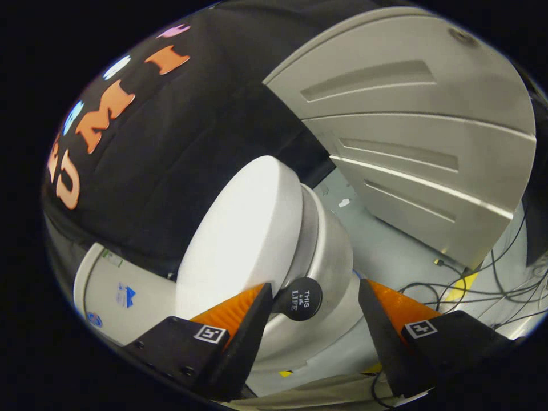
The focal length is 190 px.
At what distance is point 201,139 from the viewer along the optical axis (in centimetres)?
69.7

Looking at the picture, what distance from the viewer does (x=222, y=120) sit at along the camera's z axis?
2.256 feet

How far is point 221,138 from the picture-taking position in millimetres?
729

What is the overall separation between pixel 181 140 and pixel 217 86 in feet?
0.96

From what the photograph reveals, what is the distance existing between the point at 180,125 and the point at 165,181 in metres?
0.27

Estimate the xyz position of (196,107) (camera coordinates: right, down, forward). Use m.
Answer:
(-0.343, -0.452, 0.619)

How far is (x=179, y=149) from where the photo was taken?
2.225 feet

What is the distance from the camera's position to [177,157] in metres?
0.69

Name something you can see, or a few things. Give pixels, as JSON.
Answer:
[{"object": "white panel", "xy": [149, 311]}, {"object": "white cabinet", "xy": [126, 297]}, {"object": "toilet", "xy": [314, 257]}, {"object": "square coded marker", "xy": [210, 334]}, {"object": "round black disc", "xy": [298, 298]}]

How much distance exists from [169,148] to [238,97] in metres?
0.37

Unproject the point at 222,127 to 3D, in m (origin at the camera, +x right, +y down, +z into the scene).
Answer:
(-0.230, -0.370, 0.705)

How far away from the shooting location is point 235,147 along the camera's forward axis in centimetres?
77.3

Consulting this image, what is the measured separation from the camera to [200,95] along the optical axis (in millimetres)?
596

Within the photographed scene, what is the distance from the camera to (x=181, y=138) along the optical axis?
66.1 centimetres
